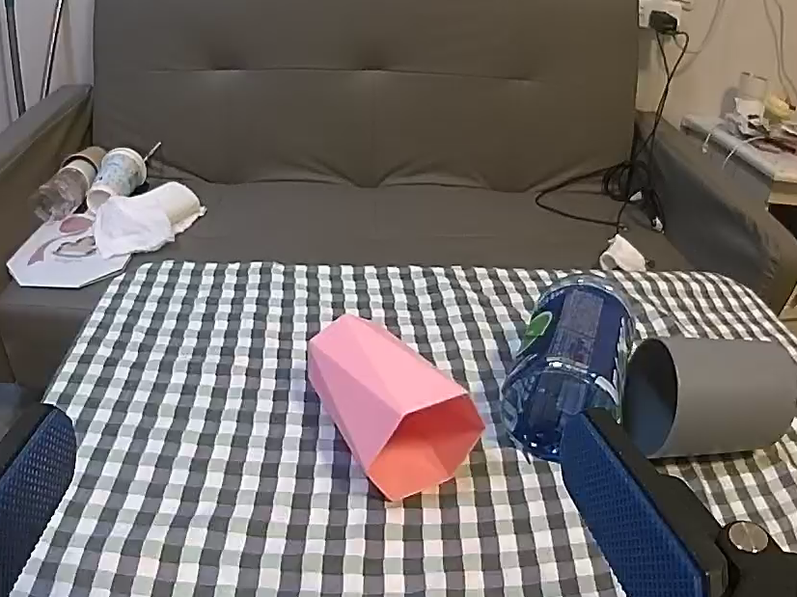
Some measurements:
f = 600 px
Compute the norm of the vector from the grey cup located at (716,397) to the grey sofa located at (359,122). Give it in cm.
96.3 centimetres.

In the real world, how wide is the pink faceted cup located at (395,419)? Give it in cm.
5.8 centimetres.

In the actual world, the checkered table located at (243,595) is how far from the blue printed cup located at (571,368)? Give it in cm.
19.0 centimetres.

